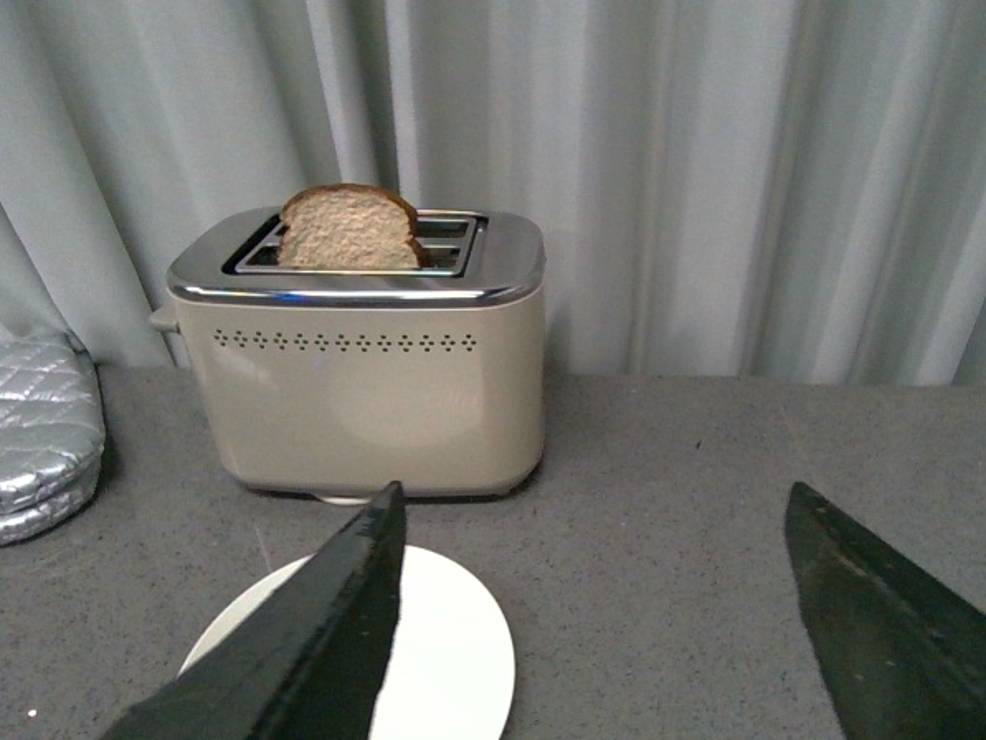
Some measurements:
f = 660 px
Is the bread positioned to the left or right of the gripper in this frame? left
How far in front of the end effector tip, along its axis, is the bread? 34.8 centimeters
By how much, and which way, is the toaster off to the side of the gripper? left 12.9 centimeters
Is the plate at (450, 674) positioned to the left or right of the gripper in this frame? left
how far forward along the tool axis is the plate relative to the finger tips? 15.0 centimeters
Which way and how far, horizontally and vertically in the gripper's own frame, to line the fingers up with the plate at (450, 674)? left 5.3 centimeters, down 26.9 centimeters
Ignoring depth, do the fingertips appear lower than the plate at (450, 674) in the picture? no
